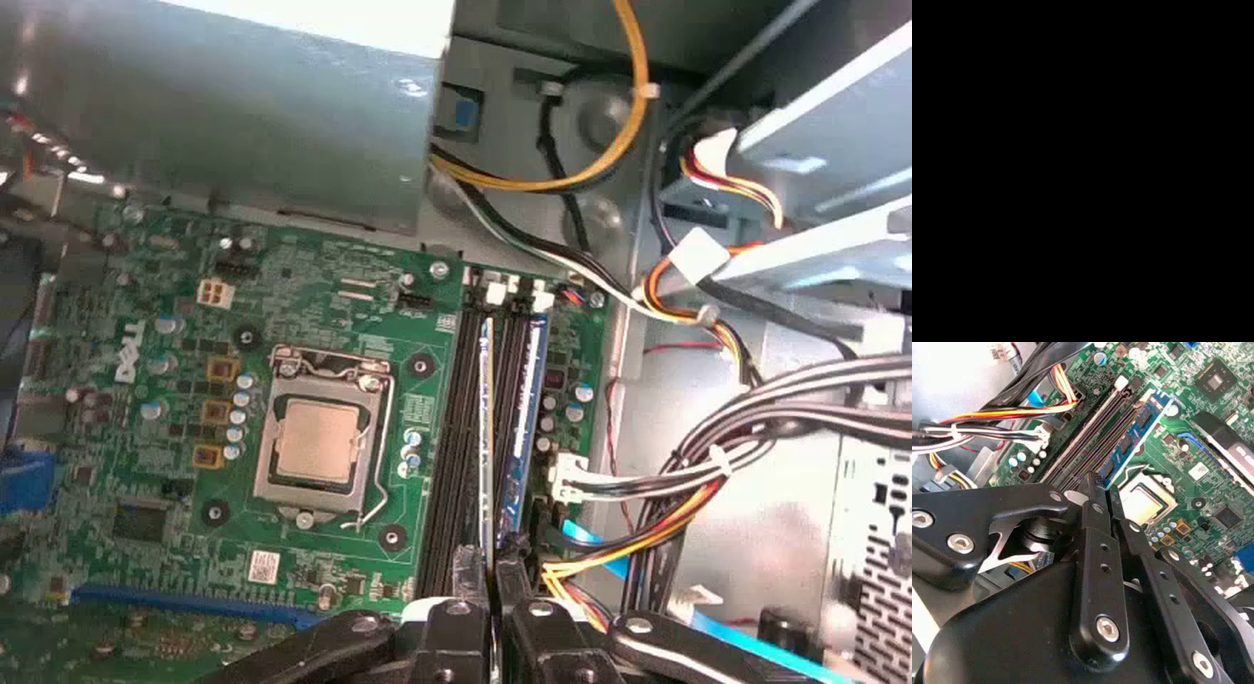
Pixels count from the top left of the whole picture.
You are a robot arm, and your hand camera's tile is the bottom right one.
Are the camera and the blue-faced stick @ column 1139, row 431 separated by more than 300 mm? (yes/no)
no
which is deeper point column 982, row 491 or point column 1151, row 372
point column 1151, row 372
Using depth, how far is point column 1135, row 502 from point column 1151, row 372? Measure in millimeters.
around 106 mm
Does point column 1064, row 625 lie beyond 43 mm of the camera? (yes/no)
yes
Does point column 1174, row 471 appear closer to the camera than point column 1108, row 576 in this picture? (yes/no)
no
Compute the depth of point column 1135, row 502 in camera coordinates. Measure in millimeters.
around 255 mm
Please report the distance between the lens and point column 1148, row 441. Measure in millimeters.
around 229 mm
